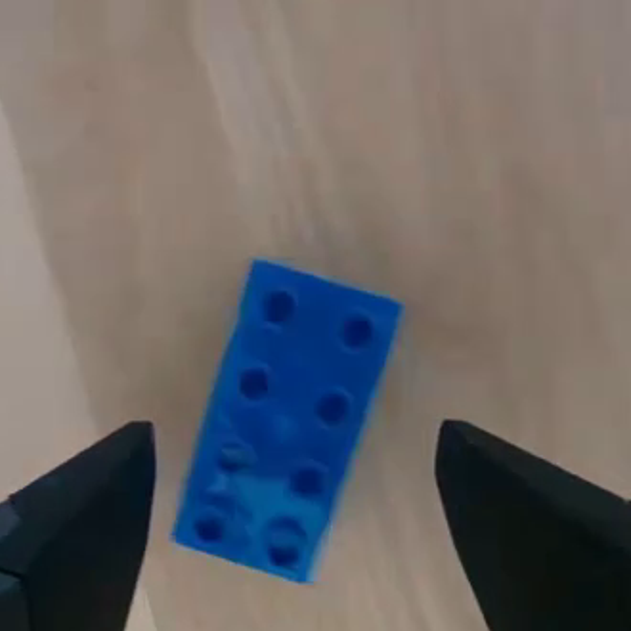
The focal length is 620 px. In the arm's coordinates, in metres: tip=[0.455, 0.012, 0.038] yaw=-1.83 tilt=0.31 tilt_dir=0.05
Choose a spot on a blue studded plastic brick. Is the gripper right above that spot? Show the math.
Blue studded plastic brick: pixel (303, 364)
Spot straight below the gripper: (300, 433)
Gap right in the picture ~ 0.000 m
Gap up in the picture ~ 0.016 m
Picture right, in the arm's axes = (cos(yaw), sin(yaw)) = (cos(-1.83), sin(-1.83)) = (-0.256, -0.967)
Picture up, in the arm's axes = (-sin(yaw), cos(yaw)) = (0.967, -0.256)
Move = gap right * picture right + gap up * picture up = 0.000 * (-0.256, -0.967) + 0.016 * (0.967, -0.256) = (0.015, -0.004) m
New position = tip + move = (0.455, 0.012) + (0.015, -0.004) = (0.470, 0.008) m
Distance to move = sqrt(0.015**2 + (-0.004)**2) = 0.016 m
Lined up (within 0.02 m)? 0.016 < 0.02, so yes
